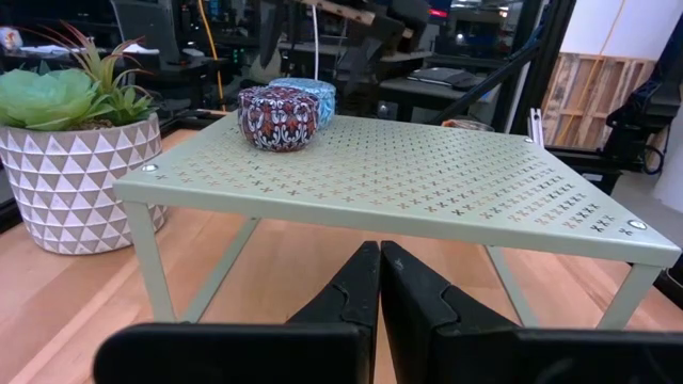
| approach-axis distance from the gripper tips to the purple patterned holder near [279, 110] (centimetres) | 14.4 |
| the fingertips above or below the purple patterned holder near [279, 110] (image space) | below |
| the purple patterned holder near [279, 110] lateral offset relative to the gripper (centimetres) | 5.5 to the left |
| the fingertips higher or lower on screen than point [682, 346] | higher |
